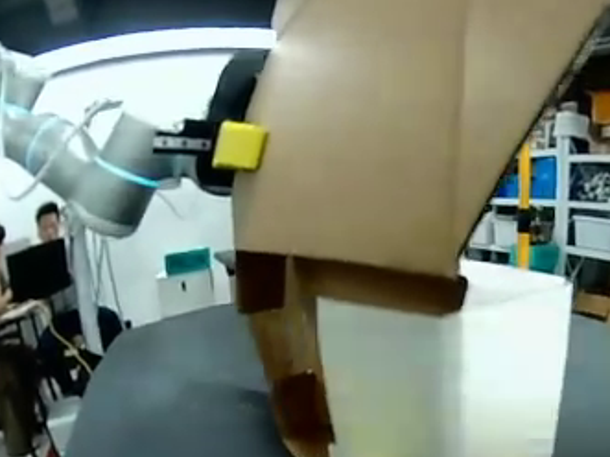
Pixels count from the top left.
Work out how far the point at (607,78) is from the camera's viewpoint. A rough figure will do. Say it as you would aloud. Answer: two hundred fifty-two centimetres
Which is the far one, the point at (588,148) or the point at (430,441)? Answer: the point at (588,148)
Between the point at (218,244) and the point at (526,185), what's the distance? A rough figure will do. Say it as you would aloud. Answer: two hundred thirty-seven centimetres
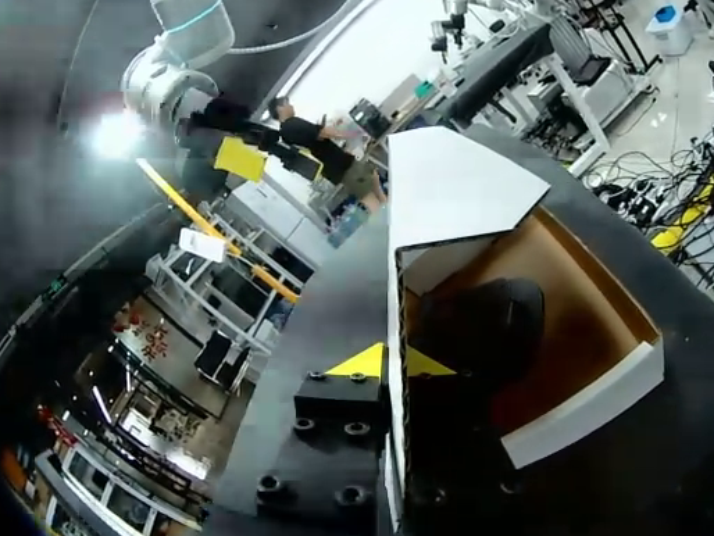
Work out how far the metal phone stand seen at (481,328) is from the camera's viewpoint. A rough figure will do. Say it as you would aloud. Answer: eighteen centimetres
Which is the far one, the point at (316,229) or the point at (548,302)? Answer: the point at (316,229)
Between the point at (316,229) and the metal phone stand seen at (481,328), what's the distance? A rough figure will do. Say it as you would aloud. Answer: four hundred seventy-one centimetres
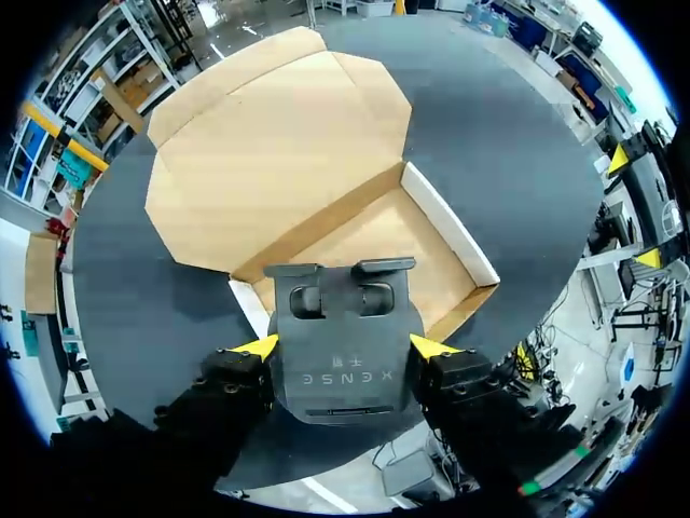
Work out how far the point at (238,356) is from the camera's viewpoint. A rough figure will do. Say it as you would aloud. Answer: seven centimetres
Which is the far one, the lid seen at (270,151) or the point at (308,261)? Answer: the point at (308,261)
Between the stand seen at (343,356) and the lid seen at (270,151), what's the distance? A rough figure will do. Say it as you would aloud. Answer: sixteen centimetres
